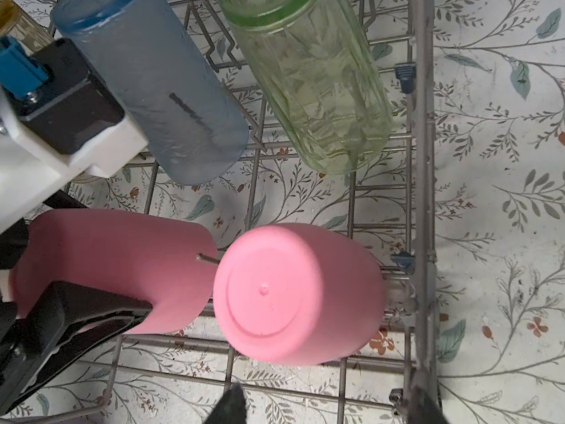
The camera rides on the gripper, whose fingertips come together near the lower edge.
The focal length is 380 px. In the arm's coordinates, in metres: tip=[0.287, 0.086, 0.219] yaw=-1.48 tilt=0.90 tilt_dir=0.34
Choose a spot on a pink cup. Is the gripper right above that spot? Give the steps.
Pink cup: at (297, 287)
Spot straight below the gripper: (412, 382)
Gap right in the image ≈ -0.034 m
Gap up in the image ≈ 0.039 m
Image right, in the arm's axes = (cos(yaw), sin(yaw)) = (cos(-1.48), sin(-1.48)) = (0.091, -0.996)
Image up, in the arm's axes = (-sin(yaw), cos(yaw)) = (0.996, 0.091)
Move = gap right × image right + gap up × image up = -0.034 × (0.091, -0.996) + 0.039 × (0.996, 0.091) = (0.036, 0.037) m
Goal = tip + move = (0.287, 0.086) + (0.036, 0.037) = (0.323, 0.123) m
Length of the move = √(0.036² + 0.037²) = 0.052 m
Lined up (within 0.02 m)? 0.052 ≥ 0.02, so no
